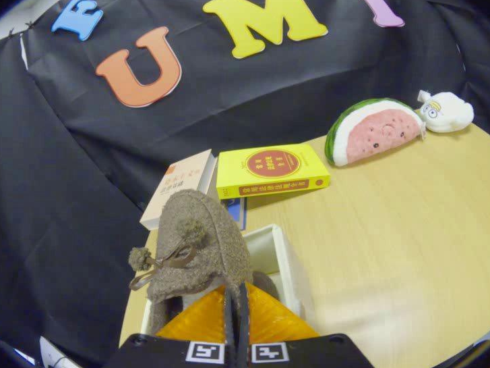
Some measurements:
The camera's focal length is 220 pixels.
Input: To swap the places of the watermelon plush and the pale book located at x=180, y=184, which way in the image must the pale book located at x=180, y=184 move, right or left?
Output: right
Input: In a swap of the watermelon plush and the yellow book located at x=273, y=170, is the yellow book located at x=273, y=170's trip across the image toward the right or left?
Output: right
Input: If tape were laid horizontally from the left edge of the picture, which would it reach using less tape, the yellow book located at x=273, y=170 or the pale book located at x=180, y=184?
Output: the pale book
